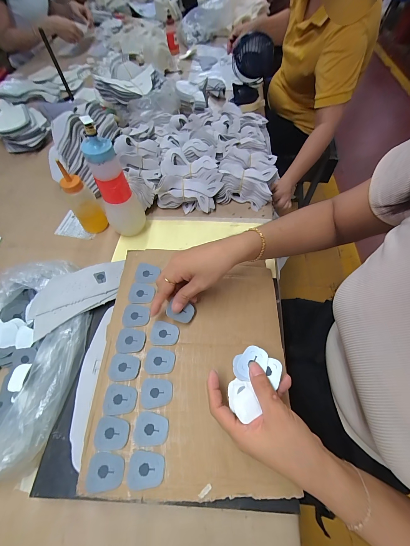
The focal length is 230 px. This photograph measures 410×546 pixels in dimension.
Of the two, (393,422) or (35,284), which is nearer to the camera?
(393,422)

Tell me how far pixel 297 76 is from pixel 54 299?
97.9cm

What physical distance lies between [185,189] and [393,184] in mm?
352

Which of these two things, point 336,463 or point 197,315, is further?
point 197,315

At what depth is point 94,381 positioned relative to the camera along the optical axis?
29.8 centimetres

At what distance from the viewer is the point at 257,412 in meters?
0.238

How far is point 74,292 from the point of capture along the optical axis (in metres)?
0.372

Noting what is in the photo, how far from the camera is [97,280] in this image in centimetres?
38.7

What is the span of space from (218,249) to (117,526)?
35.0 centimetres

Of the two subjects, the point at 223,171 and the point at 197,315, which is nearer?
the point at 197,315

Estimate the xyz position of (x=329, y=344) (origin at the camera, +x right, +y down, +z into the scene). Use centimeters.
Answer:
(20.5, 12.0, 37.1)

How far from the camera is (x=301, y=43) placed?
74.9 cm

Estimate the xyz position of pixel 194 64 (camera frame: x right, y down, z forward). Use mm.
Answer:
(-43, -884, 1027)

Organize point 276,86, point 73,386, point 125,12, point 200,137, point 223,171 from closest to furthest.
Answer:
point 73,386 < point 223,171 < point 200,137 < point 276,86 < point 125,12

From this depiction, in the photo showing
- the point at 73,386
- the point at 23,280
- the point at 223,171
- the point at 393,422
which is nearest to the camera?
the point at 393,422

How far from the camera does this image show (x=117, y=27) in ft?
4.049

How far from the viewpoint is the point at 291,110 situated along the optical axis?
0.910 meters

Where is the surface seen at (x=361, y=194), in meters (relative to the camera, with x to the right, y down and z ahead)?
(0.213, -0.106, 0.316)

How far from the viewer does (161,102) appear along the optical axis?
67.3cm

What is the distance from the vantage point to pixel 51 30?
1046mm

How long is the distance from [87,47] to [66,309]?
136.1 cm

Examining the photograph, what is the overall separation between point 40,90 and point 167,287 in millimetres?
1036

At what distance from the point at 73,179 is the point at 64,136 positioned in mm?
162
